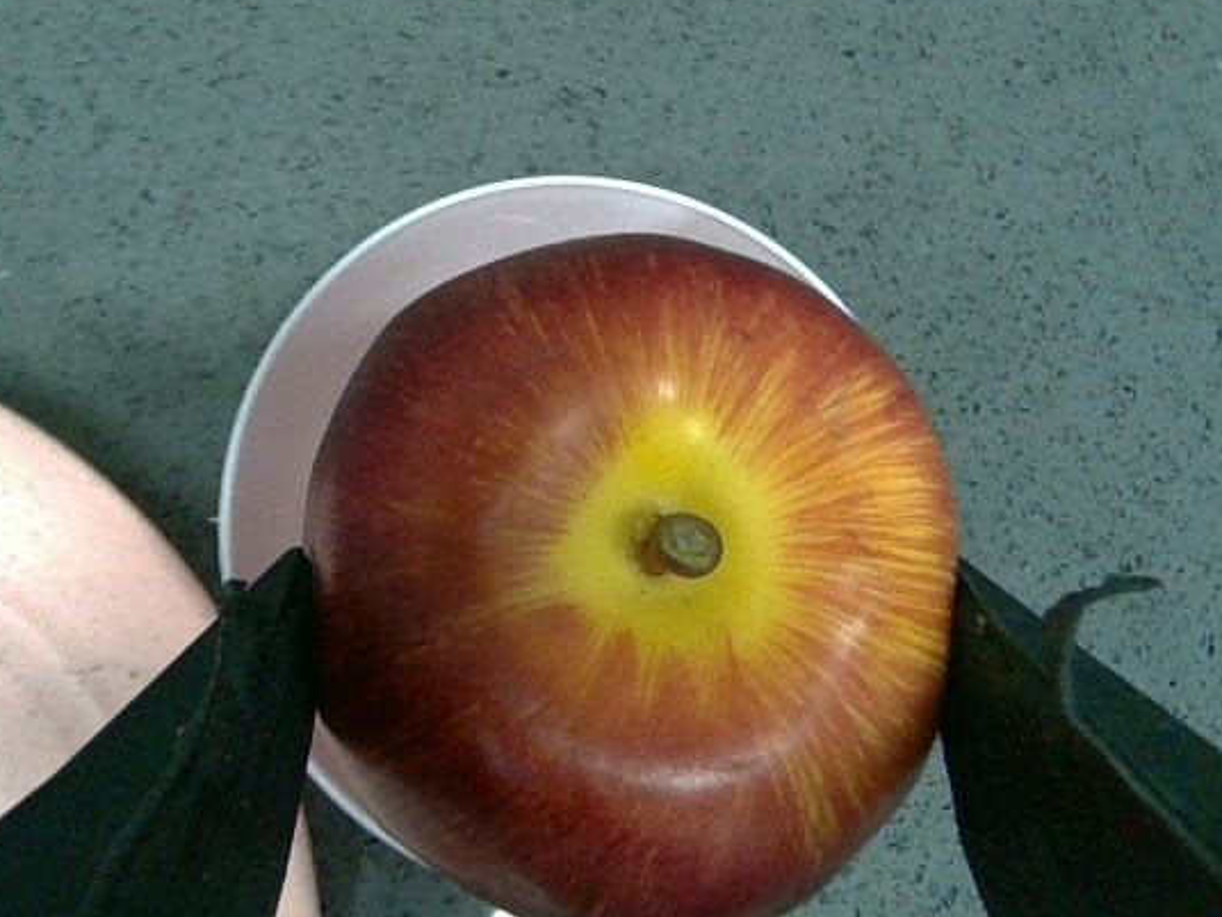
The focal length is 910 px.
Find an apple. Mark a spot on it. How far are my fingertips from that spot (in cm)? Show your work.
Where the fingertips would meet: pixel (622, 587), depth ≈ 10.2 cm
Apple: pixel (630, 523), depth ≈ 8.6 cm
Forward = object depth − fingertip depth = 8.6 − 10.2 = -1.6 cm
Right of the fingertips ≈ -0.1 cm
Down from the fingertips ≈ -0.9 cm
Straight-line distance = √(forward² + right² + down²) = √((-1.6)² + (-0.1)² + (-0.9)²) = 1.8 cm
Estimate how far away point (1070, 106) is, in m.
0.25
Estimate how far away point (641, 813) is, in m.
0.08
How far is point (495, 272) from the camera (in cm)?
9.7
